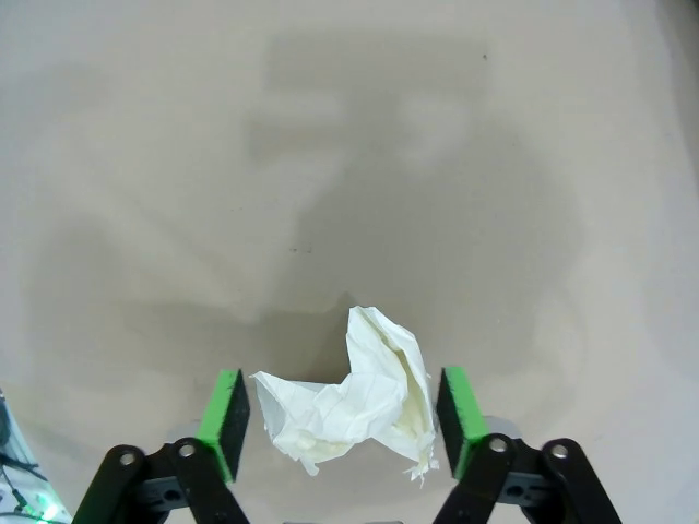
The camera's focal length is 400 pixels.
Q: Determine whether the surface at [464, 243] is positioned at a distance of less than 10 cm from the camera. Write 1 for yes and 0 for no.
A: 0
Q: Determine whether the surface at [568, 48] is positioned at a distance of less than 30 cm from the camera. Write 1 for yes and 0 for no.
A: 1
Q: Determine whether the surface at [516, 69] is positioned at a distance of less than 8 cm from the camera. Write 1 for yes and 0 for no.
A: 0
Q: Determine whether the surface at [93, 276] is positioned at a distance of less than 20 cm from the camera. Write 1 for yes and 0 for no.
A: 1
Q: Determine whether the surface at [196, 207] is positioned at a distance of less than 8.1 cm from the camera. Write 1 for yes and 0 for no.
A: 0
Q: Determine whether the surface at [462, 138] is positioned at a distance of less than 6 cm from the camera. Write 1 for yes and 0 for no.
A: 0
